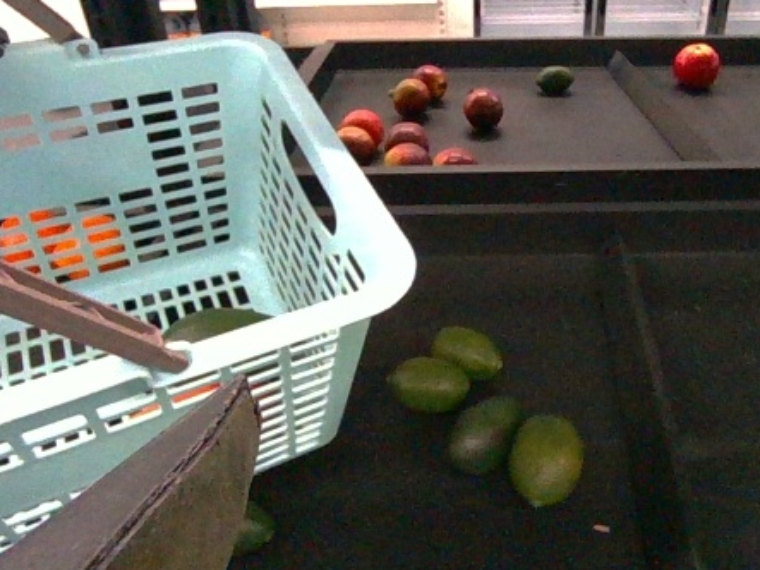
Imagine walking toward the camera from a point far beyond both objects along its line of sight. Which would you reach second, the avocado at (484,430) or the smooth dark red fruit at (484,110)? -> The avocado
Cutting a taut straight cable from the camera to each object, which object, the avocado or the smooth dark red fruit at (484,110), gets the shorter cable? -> The avocado
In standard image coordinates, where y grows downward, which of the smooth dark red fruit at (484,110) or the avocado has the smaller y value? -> The smooth dark red fruit
